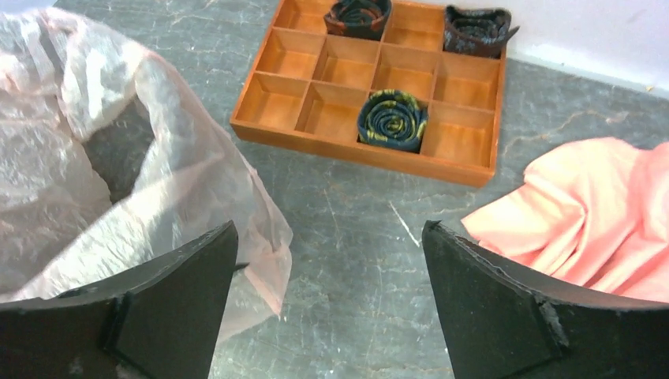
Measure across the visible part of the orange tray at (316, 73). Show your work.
Actual span ~ 34.3 cm
Edge pixels: (257, 56), (501, 105)
Span in pixels = sqrt((501 - 257)**2 + (105 - 56)**2) = 249 px
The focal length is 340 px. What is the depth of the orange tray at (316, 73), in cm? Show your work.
Depth = focal length * actual span / span in pixels = 340 * 34.3 / 249 = 46.8 cm
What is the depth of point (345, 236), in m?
0.439
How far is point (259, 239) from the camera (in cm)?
24.8
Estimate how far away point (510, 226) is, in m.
0.422
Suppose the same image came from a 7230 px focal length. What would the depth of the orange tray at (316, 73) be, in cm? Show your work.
Depth = focal length * actual span / span in pixels = 7230 * 34.3 / 249 = 995.9 cm
